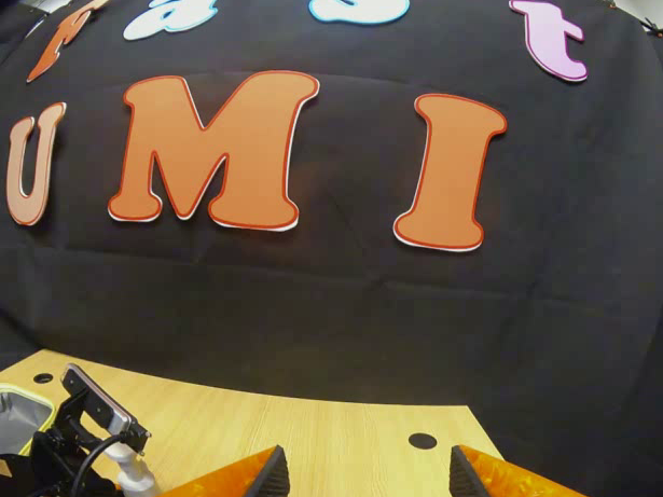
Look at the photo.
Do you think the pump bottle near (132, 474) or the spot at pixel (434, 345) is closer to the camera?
the pump bottle near (132, 474)
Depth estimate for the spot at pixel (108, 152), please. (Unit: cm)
54.5 cm
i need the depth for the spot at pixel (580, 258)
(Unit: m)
0.576 m
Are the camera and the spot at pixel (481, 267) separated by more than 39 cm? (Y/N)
Y
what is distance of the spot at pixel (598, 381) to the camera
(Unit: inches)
24.0 in
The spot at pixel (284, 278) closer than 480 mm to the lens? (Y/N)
N
